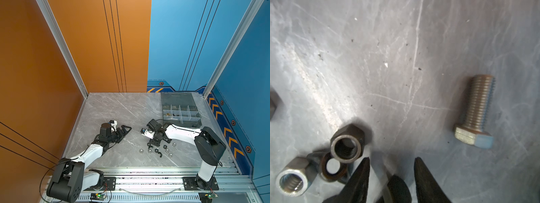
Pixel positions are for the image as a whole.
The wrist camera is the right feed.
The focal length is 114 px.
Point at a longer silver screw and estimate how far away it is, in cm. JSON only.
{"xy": [477, 108], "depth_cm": 8.5}
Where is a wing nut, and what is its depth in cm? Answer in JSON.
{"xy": [332, 167], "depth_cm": 8.9}
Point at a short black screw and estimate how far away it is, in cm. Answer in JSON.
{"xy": [396, 184], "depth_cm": 9.8}
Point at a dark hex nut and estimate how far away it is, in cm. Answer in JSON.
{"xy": [347, 142], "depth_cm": 9.6}
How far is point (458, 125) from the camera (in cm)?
9.3
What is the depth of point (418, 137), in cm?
10.2
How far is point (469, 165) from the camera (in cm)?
11.3
